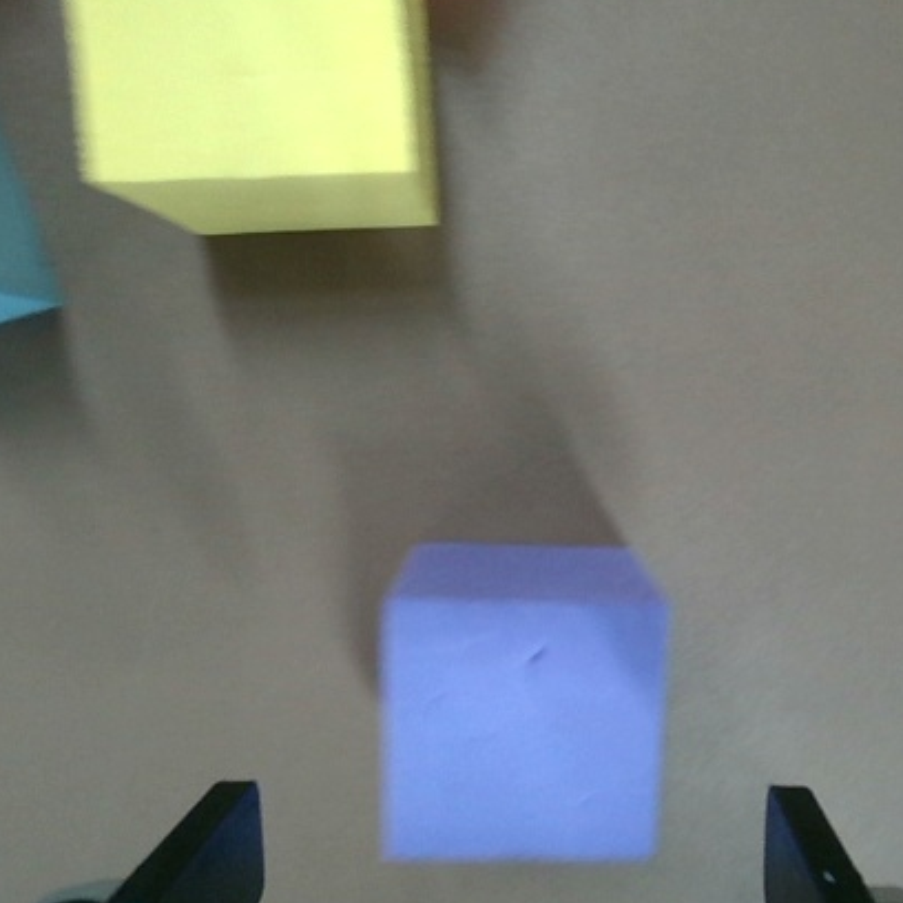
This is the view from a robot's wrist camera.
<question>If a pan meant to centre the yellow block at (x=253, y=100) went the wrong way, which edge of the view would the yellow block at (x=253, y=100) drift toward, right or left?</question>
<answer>left</answer>
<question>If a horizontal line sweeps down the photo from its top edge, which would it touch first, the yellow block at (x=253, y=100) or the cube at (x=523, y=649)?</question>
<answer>the yellow block</answer>
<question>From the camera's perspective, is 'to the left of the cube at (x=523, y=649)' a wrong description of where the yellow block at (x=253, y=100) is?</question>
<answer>no</answer>
